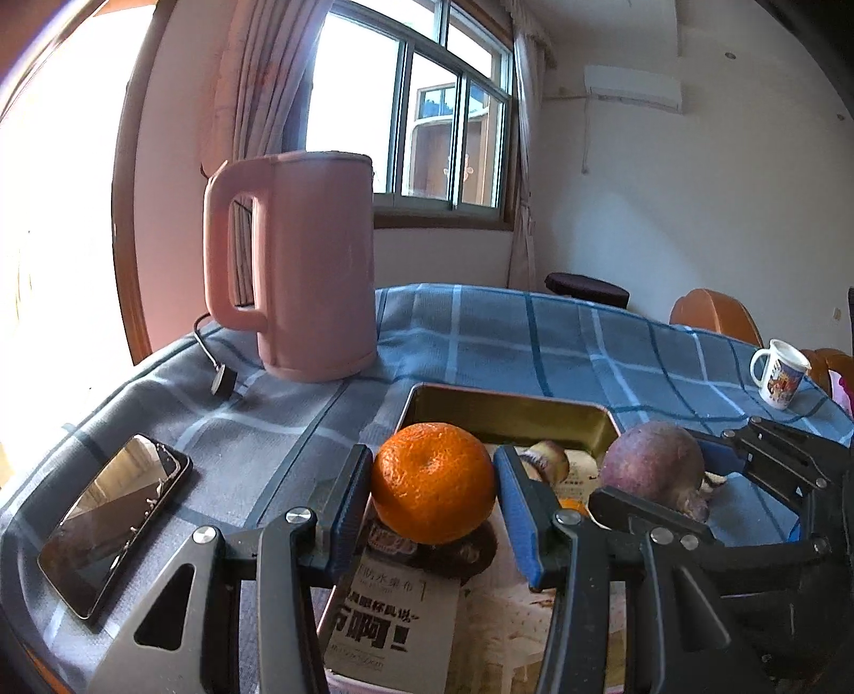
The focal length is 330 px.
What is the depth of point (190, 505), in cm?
15.7
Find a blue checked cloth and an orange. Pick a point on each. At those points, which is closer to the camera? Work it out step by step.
Blue checked cloth: pixel (253, 447), depth ≈ 21.3 cm
Orange: pixel (434, 478), depth ≈ 10.0 cm
Comparison: 10.0 < 21.3
Closer to the camera: orange
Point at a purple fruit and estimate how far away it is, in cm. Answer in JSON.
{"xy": [656, 461], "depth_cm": 9.8}
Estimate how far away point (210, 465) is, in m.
0.191
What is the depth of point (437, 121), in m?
1.437
